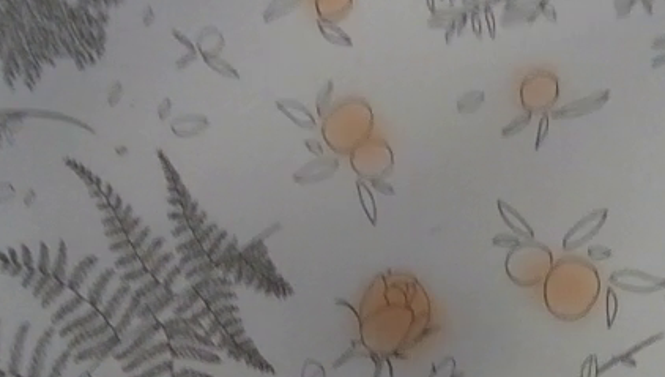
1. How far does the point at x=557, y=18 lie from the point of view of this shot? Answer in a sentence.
Along the camera's viewing axis, the point at x=557, y=18 is 14.7 cm out.
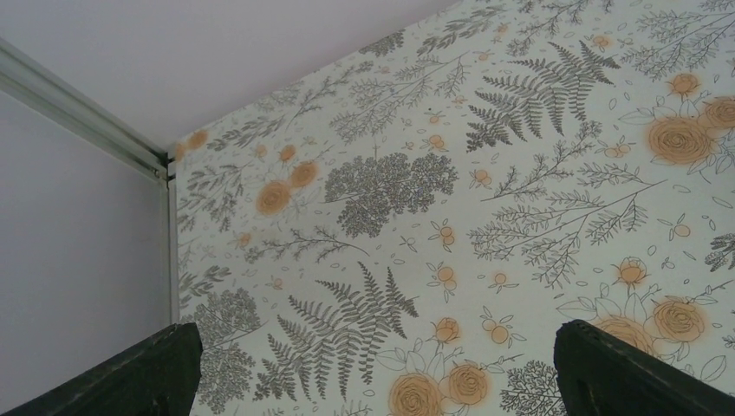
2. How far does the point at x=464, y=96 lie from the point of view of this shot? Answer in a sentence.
Along the camera's viewing axis, the point at x=464, y=96 is 37.7 cm out.
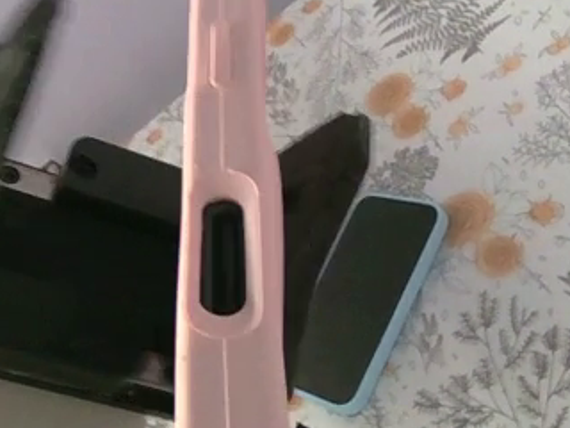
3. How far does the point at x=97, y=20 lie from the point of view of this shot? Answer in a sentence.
Along the camera's viewing axis, the point at x=97, y=20 is 78.4 cm out.
